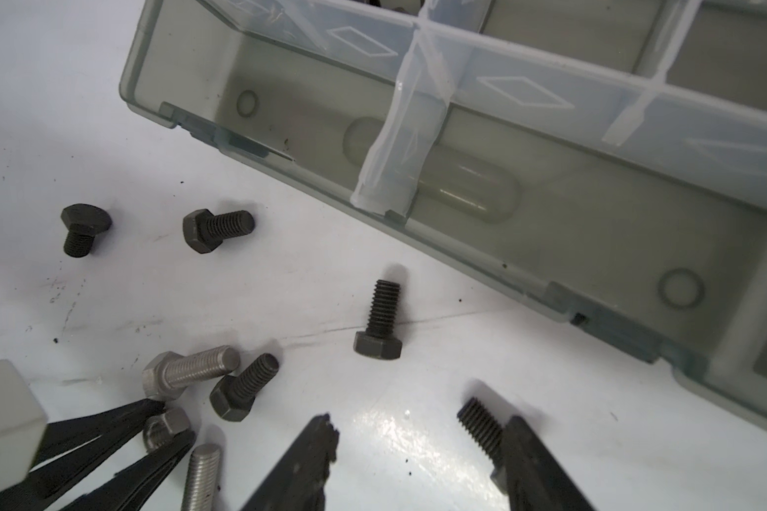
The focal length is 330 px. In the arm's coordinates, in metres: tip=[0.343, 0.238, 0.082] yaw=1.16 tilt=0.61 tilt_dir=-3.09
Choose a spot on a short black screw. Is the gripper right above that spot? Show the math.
Short black screw: pixel (480, 427)
Where the gripper would land: (453, 366)
Offset right in the picture ≈ 0.014 m
Offset up in the picture ≈ -0.020 m
Picture right, in the arm's axes = (cos(yaw), sin(yaw)) = (cos(1.16), sin(1.16)) = (0.399, 0.917)
Picture up, in the arm's axes = (-sin(yaw), cos(yaw)) = (-0.917, 0.399)
Move = offset right · picture right + offset up · picture up = 0.014 · (0.399, 0.917) + (-0.020) · (-0.917, 0.399) = (0.024, 0.005) m
Goal = tip + move = (0.343, 0.238) + (0.024, 0.005) = (0.367, 0.243) m
Length of the move = √(0.024² + 0.005²) = 0.025 m
Lined up (within 0.02 m)? 0.025 ≥ 0.02, so no
